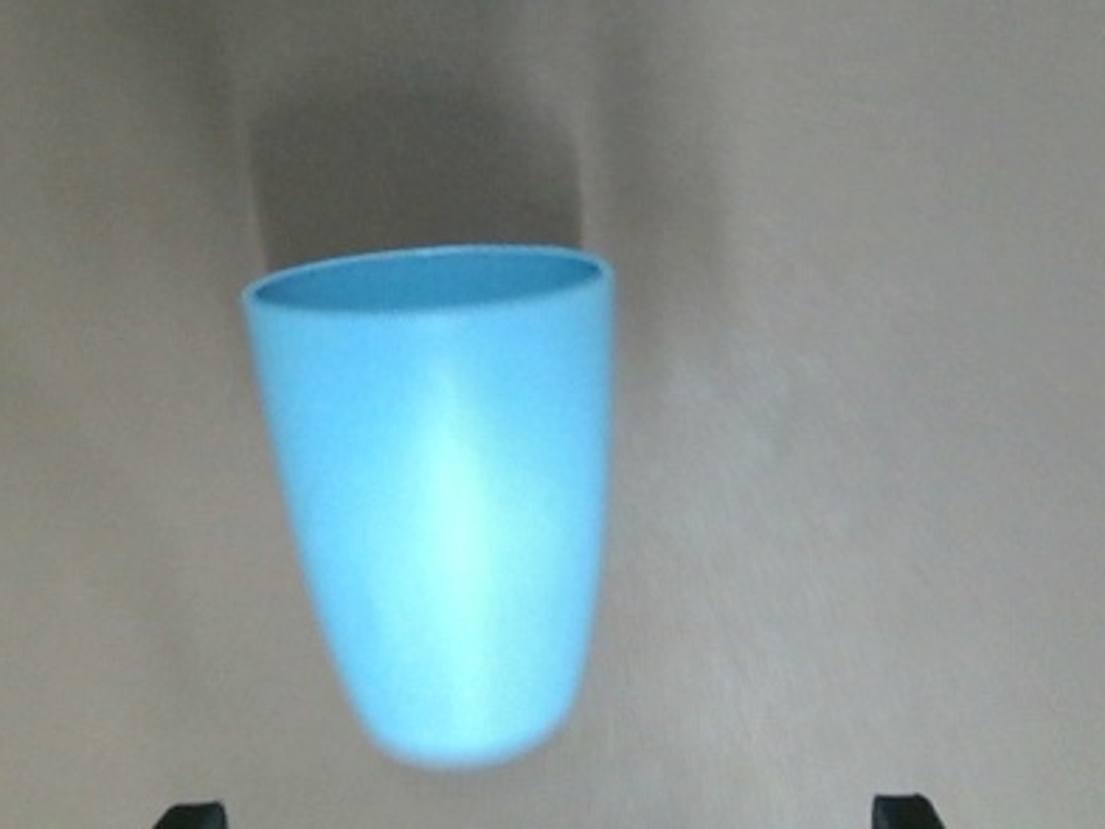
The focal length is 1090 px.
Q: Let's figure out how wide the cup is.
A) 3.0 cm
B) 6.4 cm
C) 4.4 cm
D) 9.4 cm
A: B) 6.4 cm
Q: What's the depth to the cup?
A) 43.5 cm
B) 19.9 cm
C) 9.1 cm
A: B) 19.9 cm
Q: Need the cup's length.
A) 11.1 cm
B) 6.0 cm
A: A) 11.1 cm
